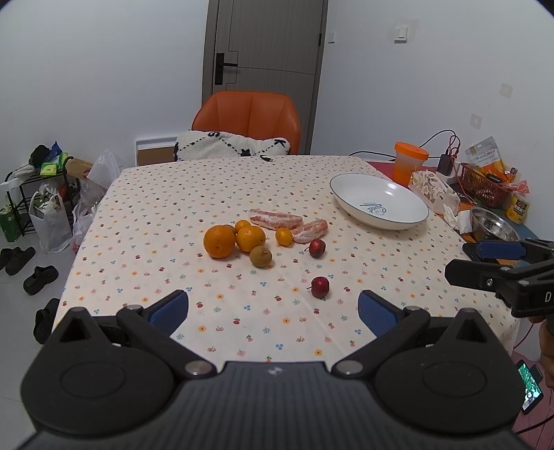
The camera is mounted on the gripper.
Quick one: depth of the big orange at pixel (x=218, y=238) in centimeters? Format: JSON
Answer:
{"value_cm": 31.7}
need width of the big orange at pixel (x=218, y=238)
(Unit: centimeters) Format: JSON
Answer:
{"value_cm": 4.1}
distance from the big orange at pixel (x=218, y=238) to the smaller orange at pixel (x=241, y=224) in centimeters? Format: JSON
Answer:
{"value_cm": 6.2}
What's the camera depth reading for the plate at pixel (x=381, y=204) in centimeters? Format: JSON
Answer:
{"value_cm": 50.9}
